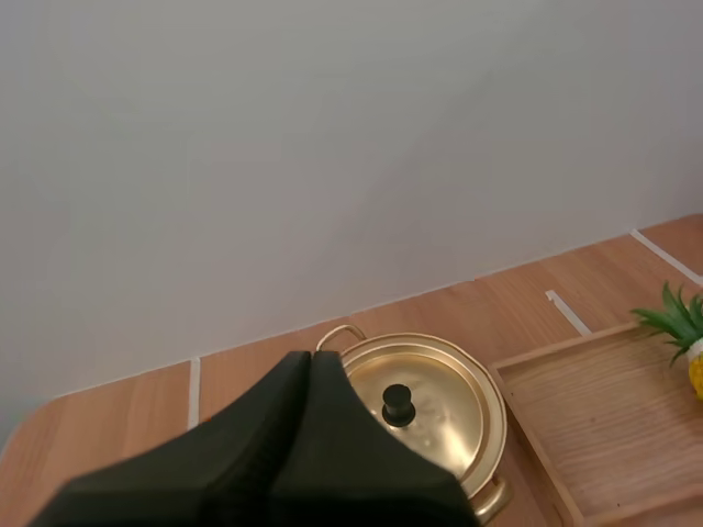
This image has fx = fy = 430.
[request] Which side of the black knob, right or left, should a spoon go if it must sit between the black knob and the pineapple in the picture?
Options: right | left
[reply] right
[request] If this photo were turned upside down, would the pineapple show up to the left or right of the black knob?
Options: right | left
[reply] left
